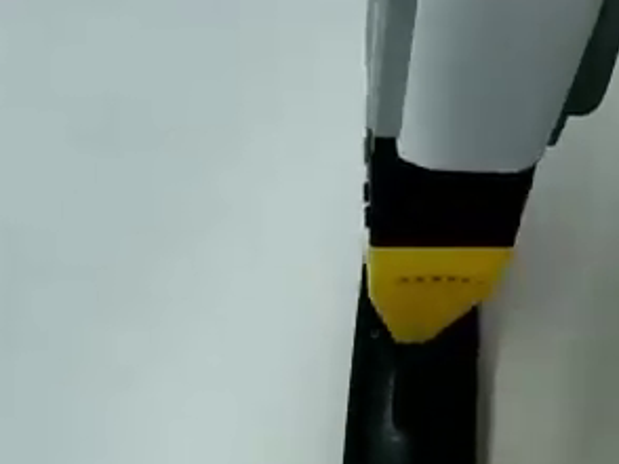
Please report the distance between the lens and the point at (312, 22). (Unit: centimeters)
24.1 cm
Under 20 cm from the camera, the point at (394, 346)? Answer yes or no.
yes
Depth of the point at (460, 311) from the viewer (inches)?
3.6 in
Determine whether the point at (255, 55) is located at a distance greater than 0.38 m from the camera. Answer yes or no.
no
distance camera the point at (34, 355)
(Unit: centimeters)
16.6 cm
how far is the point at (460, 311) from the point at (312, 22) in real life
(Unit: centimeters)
20.7 cm
